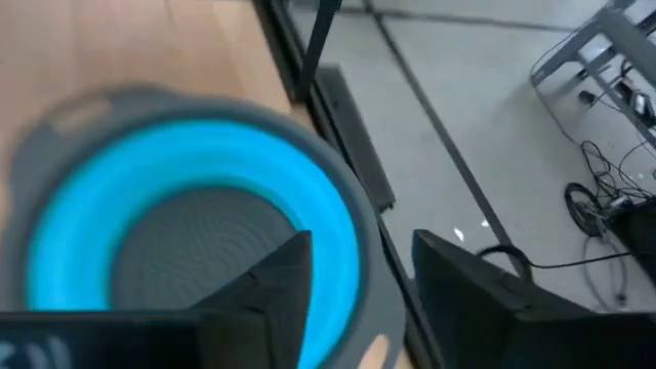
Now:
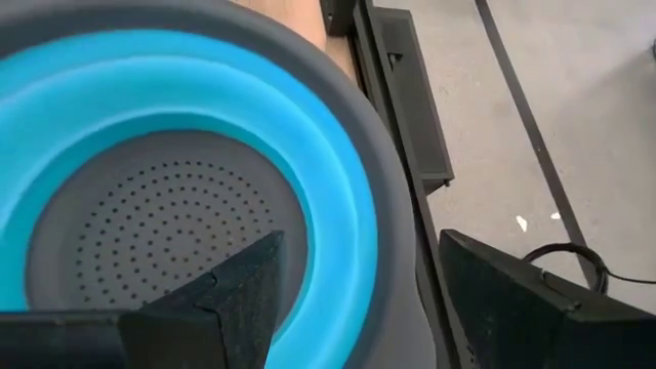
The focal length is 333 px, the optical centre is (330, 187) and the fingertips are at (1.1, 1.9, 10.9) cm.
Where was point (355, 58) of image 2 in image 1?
[312, 118]
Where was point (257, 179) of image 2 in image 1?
[261, 215]
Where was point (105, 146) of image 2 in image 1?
[153, 201]
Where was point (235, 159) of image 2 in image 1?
[243, 203]
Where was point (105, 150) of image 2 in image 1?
[153, 207]
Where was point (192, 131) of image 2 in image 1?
[211, 187]
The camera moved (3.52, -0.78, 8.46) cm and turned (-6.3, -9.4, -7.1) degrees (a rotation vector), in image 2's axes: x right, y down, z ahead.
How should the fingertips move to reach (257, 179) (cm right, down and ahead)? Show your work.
Match in image 1: (261, 215)
Lens distortion: small
Without the rotation = (261, 215) rotated by (6.3, 9.4, 7.1) degrees = (316, 173)
Disparity in x = 316 - 257 = 59 px
Pixels from centre = 316 - 330 = -14 px
Depth = (focal length × move right - pixels from centre × move ahead) / disparity = (333 × 3.52 - (-14) × 8.46) / 59 = (1172.16 - (-118.44)) / 59 = 1290.6 / 59 = 21.9 cm
Right of the camera = (x - centre x) × depth / focal length = (257 - 330) × 21.9 / 333 = -4.8 cm
Down from the camera = (y - centre y) × depth / focal length = (179 - 187) × 21.9 / 333 = -0.5 cm
Offset = (right, down, depth) - fingertips = (-4.8, -0.5, 21.9) - (1.1, 1.9, 10.9) = (-5.9, -2.4, 11.0) cm
Between the fingers? no
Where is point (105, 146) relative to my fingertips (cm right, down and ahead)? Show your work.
Match in image 1: (153, 201)
Lens distortion: small
Without the rotation = (153, 201) rotated by (6.3, 9.4, 7.1) degrees = (219, 147)
Disparity in x = 219 - 105 = 114 px
Pixels from centre = 219 - 330 = -111 px
Depth = (focal length × move right - pixels from centre × move ahead) / disparity = (333 × 3.52 - (-111) × 8.46) / 114 = (1172.16 - (-939.06)) / 114 = 2111.22 / 114 = 18.5 cm
Right of the camera ≈ -12.7 cm
Down from the camera ≈ -2.3 cm
Offset = (right, down, depth) - fingertips = (-12.7, -2.3, 18.5) - (1.1, 1.9, 10.9) = (-13.8, -4.2, 7.6) cm
Between the fingers? no
